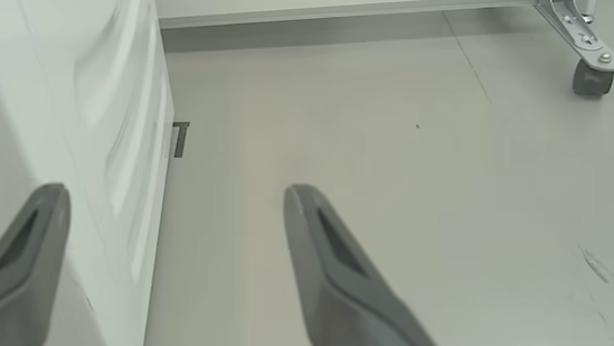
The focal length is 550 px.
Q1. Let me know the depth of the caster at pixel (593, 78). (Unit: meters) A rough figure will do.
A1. ~0.80 meters

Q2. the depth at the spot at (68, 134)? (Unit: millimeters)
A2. ~309 millimeters

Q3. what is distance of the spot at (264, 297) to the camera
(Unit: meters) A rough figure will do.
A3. ~0.56 meters

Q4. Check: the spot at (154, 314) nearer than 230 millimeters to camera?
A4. no

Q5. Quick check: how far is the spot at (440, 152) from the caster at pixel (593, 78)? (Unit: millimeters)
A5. ~224 millimeters

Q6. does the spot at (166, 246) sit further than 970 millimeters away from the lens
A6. no

